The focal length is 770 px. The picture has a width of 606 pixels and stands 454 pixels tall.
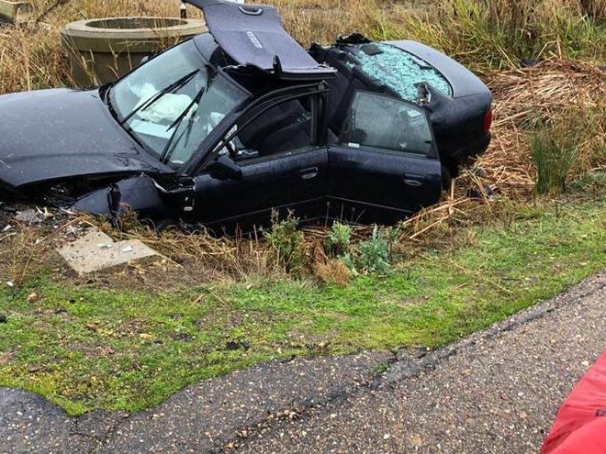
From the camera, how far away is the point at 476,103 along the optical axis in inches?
281

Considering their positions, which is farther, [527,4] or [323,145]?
[527,4]

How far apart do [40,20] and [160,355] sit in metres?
7.78

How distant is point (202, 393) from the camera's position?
3.70 m

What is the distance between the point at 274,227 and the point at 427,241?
131cm

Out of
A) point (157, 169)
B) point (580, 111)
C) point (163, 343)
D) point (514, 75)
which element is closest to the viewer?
point (163, 343)

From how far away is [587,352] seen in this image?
4.34 meters

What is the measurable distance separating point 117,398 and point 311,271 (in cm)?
207

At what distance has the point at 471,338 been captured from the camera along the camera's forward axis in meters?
4.42

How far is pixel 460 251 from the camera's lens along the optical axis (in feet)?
18.9

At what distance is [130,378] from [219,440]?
2.07ft

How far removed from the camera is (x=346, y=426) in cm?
359

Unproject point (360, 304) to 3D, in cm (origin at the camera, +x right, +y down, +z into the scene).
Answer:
(36, 49, 481)

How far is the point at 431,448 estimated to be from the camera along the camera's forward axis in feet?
11.5

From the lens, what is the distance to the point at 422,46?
8130 mm

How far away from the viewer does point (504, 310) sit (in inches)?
187

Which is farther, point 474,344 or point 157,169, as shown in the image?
point 157,169

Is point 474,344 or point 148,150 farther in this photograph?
point 148,150

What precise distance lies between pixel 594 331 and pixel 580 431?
2.42 m

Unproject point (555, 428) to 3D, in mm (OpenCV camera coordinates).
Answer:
(804, 644, 2459)

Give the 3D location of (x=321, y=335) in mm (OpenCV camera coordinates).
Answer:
(105, 606, 4316)

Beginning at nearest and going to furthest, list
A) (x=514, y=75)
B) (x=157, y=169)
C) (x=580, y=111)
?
(x=157, y=169) < (x=580, y=111) < (x=514, y=75)

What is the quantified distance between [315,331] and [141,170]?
1886 mm
